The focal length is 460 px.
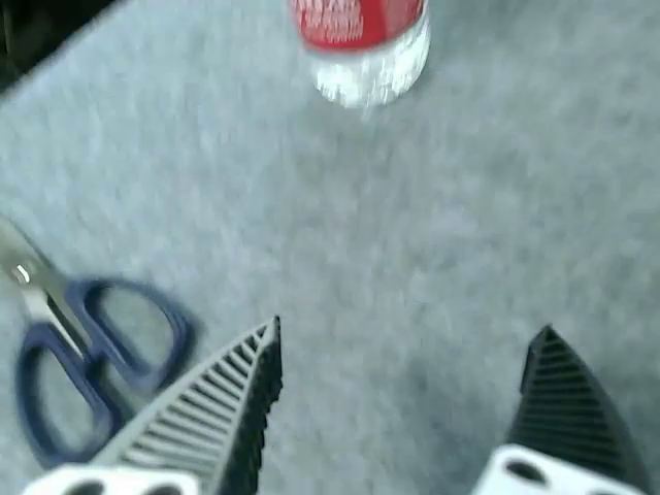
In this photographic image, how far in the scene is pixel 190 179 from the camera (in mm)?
229

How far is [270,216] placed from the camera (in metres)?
0.208

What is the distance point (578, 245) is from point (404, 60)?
10.4 centimetres

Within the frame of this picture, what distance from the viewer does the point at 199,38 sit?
0.275 m

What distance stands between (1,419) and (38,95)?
19.8cm

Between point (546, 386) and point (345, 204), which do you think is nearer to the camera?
point (546, 386)

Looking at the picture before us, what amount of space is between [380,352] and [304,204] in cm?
7.4

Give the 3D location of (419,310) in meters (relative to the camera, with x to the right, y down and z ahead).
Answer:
(0.034, 0.023, 0.173)

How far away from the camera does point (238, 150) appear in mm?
230

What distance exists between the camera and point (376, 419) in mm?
160

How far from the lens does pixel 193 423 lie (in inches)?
3.40

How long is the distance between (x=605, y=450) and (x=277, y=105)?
20.4 centimetres

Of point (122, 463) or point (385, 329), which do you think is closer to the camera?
point (122, 463)

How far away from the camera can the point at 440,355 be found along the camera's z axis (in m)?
0.164

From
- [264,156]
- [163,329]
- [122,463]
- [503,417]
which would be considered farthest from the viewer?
[264,156]

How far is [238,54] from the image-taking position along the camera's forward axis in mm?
261

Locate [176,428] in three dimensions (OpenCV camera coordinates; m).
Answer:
(-0.027, 0.033, 0.085)
